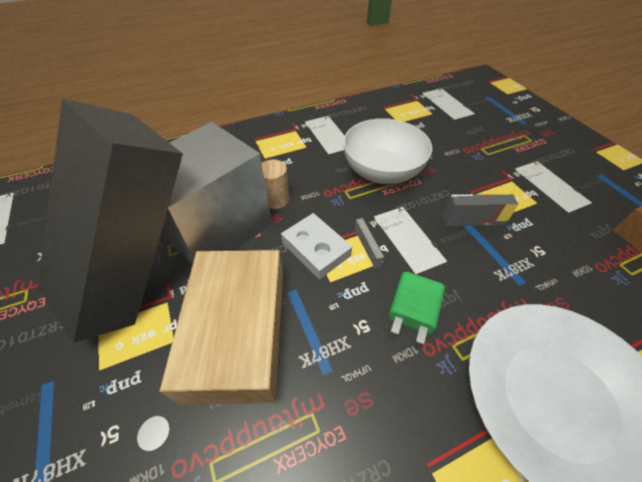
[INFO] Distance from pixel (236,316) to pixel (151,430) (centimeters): 10.1
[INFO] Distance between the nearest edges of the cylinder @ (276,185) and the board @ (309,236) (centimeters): 4.3
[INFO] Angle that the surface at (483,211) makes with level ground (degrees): 90
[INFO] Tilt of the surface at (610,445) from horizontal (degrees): 0
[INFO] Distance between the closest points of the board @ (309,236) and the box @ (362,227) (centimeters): 1.6
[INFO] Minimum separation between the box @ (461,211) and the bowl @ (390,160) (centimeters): 4.8
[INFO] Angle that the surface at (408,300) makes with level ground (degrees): 0
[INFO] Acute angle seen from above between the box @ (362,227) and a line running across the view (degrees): 71
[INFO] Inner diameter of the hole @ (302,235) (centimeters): 1.3
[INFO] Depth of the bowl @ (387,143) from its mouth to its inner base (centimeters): 3.3
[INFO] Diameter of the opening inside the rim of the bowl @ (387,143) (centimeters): 10.3
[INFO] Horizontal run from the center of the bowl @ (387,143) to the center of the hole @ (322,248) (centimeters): 16.1
